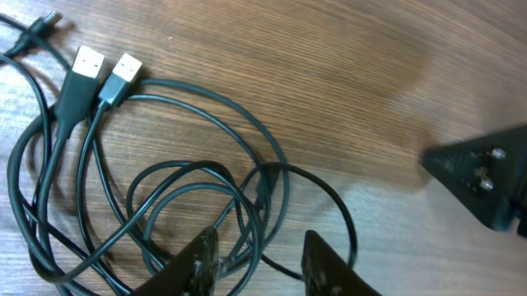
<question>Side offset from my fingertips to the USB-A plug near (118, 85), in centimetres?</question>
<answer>Left: 8.1 centimetres.</answer>
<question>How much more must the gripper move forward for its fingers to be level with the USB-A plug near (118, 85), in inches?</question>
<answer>Around 3.1 inches.</answer>
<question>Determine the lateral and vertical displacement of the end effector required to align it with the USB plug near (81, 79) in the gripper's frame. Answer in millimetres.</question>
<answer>Left: 97 millimetres; up: 43 millimetres.</answer>
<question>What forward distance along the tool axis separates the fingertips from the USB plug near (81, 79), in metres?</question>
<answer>Around 0.073 metres.</answer>
